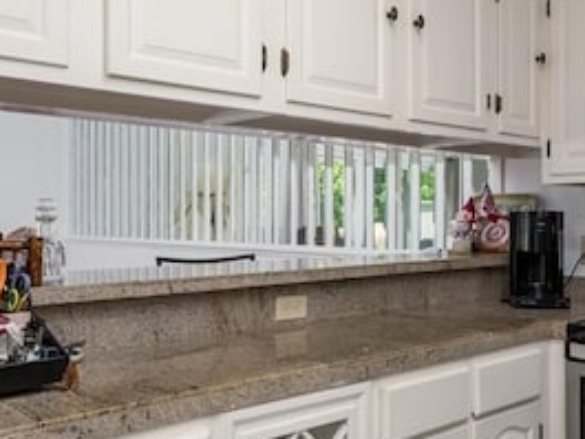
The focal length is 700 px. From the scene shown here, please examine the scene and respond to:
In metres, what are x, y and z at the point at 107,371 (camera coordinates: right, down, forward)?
(-0.37, 0.31, 1.47)

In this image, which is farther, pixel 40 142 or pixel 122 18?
pixel 40 142

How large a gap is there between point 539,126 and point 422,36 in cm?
66

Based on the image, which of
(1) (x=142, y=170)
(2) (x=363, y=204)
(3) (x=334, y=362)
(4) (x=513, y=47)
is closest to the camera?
(3) (x=334, y=362)

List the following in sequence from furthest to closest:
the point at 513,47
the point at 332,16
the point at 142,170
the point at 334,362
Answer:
the point at 142,170, the point at 513,47, the point at 332,16, the point at 334,362

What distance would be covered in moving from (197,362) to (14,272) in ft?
1.35

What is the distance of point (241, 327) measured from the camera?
6.37 feet

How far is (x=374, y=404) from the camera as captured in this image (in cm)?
156

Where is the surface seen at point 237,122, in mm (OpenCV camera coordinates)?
(-149, -272, 1992)

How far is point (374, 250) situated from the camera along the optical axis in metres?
2.84

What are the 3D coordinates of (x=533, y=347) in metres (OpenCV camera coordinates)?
(0.69, 0.37, 1.96)

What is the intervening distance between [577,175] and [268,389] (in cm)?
151

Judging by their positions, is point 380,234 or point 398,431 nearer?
point 398,431

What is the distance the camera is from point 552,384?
199 cm

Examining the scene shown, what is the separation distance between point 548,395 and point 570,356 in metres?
0.13

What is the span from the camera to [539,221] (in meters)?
2.37

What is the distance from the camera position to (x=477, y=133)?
2.26 meters

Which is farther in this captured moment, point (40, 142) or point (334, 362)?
point (40, 142)

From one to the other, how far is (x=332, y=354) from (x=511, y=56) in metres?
1.34

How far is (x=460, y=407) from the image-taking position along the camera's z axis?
1.73 m

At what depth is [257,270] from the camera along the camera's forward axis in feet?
6.53

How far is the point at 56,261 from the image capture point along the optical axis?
177cm

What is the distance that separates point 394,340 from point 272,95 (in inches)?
26.9
